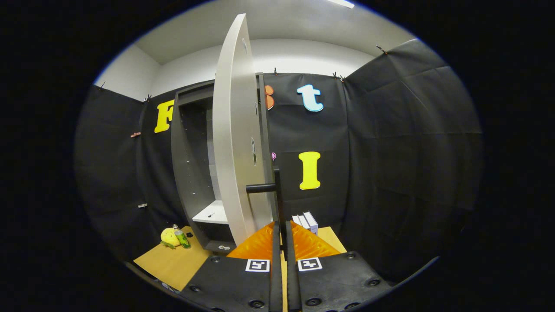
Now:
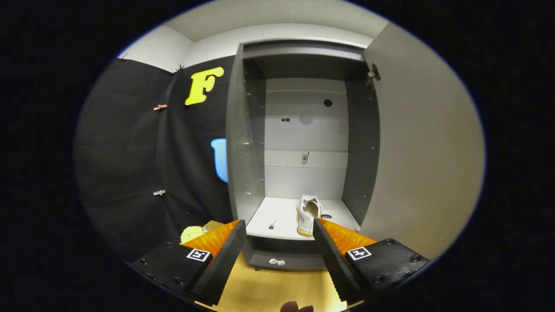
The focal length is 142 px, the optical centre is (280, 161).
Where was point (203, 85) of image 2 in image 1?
[166, 115]
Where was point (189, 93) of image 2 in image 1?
[156, 122]
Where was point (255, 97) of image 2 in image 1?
[194, 128]
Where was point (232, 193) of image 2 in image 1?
[180, 192]
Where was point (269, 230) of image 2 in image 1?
[207, 218]
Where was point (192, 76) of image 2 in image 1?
[158, 106]
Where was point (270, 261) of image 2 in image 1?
[219, 247]
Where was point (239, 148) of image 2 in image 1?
[182, 165]
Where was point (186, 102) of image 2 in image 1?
[155, 130]
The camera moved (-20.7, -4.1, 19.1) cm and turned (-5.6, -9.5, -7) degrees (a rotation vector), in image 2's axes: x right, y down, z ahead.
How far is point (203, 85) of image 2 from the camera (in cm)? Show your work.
In image 1: (166, 115)
Lens distortion: too large to triangulate
Estimated depth ≈ 68.8 cm
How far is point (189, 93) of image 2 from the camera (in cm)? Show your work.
In image 1: (156, 122)
Lens distortion: too large to triangulate
Estimated depth ≈ 70.0 cm
